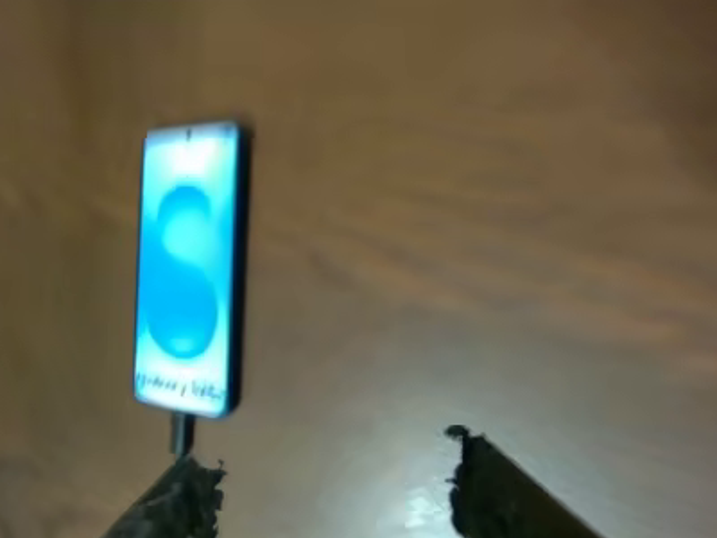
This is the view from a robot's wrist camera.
**Question:** How big is the phone at (194, 178) along its longest side?
[1] 163mm
[2] 346mm
[3] 506mm
[4] 237mm
**Answer:** 1

